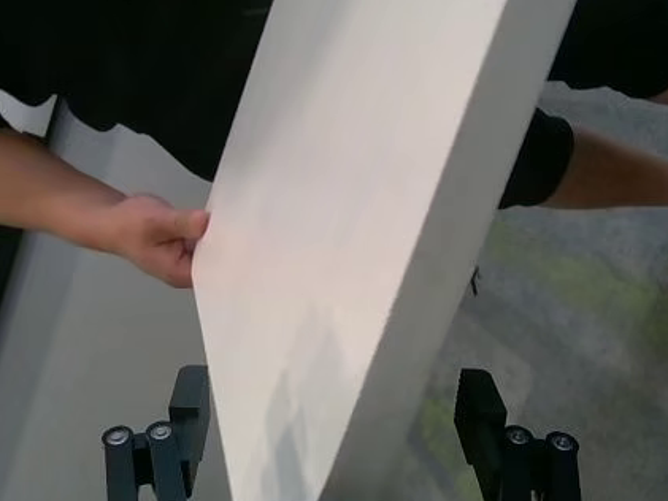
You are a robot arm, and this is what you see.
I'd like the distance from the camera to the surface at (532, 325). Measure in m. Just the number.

1.280

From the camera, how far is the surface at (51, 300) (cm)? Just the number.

133.9

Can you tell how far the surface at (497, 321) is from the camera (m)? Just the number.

1.383

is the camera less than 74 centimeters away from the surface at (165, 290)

Nope

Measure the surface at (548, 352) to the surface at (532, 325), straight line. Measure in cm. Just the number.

7.6

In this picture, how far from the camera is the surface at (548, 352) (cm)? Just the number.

121.9

